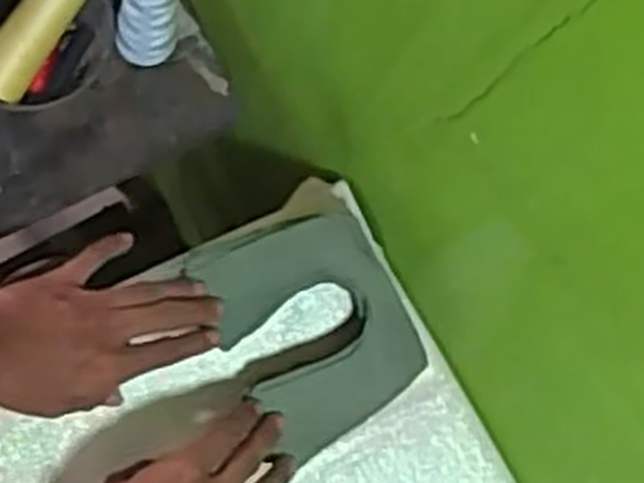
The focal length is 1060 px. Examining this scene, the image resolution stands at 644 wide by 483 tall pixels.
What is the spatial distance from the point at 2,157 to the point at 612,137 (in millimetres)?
449

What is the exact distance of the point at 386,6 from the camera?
0.640 metres

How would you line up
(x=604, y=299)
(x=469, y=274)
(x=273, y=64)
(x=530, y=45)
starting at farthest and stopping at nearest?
(x=273, y=64), (x=469, y=274), (x=604, y=299), (x=530, y=45)

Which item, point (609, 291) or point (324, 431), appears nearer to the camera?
point (609, 291)

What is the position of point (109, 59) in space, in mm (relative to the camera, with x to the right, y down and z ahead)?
(-158, -136, 774)

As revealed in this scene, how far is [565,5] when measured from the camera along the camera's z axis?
0.480 m

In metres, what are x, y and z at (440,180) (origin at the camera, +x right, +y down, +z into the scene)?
(0.073, -0.039, 0.688)

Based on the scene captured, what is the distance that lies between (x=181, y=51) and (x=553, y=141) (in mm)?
365

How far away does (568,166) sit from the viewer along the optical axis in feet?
1.760

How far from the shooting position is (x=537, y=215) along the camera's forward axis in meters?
0.594

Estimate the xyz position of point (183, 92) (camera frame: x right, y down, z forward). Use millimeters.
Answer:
(-106, -115, 803)

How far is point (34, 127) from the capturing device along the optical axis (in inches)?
30.42

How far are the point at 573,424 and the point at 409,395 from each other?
0.459 ft

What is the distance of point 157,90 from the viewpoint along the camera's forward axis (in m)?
0.798

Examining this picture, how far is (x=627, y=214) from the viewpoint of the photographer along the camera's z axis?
1.684 ft

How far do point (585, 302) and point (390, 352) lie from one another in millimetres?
177

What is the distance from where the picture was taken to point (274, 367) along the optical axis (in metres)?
0.753

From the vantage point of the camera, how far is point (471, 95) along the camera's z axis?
23.25 inches

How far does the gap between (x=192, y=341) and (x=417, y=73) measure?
0.226 metres

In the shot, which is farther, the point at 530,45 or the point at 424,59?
the point at 424,59

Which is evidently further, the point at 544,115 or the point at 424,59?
the point at 424,59

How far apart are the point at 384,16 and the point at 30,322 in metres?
0.281

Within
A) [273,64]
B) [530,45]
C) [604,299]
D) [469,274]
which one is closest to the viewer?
[530,45]
